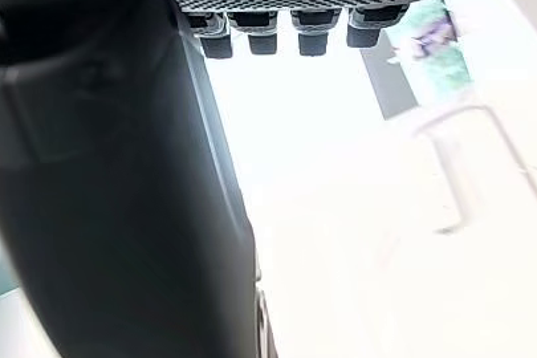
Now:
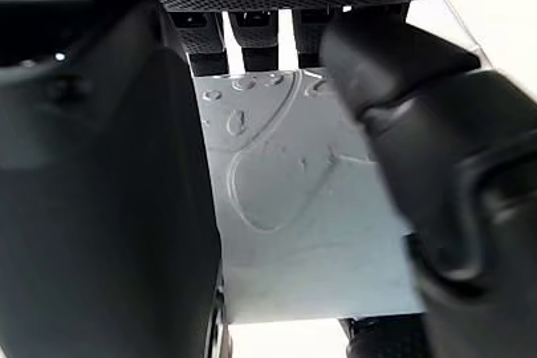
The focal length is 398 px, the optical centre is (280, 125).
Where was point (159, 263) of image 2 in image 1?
on the gripper
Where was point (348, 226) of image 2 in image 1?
out of view
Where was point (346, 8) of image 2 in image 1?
on the gripper
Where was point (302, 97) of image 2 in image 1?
out of view
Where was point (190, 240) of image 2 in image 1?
on the gripper
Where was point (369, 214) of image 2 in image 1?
out of view
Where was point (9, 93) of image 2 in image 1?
on the gripper
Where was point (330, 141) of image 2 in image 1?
out of view
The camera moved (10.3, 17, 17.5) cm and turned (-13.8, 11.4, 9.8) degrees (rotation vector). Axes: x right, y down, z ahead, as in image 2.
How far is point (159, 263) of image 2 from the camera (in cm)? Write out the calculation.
Match in image 1: it moves with the camera, so can't triangulate
Estimated depth ≈ 5.4 cm
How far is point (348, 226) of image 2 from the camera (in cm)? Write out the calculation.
Match in image 1: out of view, so can't triangulate
Estimated depth ≈ 8.5 cm
